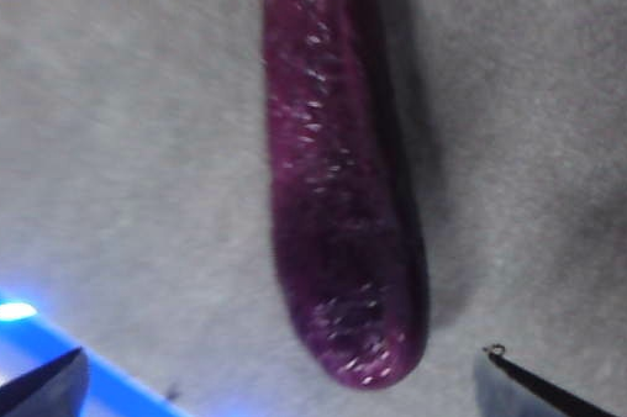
side shift to align with the eggplant	1.5 centimetres to the right
up/down move to align with the eggplant (tool frame)	3.2 centimetres up
the eggplant forward offset from the gripper tips along the tool axis	3.3 centimetres
